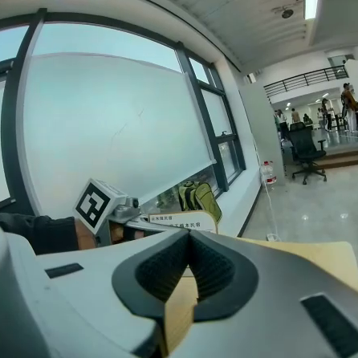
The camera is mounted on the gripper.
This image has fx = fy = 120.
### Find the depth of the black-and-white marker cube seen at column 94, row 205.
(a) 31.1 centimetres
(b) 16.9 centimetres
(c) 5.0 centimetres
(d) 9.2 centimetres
b

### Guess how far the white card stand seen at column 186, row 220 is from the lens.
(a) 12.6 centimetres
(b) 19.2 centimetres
b

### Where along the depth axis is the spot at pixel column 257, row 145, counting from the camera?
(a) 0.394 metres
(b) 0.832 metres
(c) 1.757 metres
c

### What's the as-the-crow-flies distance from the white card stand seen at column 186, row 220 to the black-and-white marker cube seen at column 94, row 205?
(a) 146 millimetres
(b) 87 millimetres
a

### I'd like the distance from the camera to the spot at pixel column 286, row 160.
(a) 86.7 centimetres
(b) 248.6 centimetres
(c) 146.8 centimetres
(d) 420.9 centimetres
b

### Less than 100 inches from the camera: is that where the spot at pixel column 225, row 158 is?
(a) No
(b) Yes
b

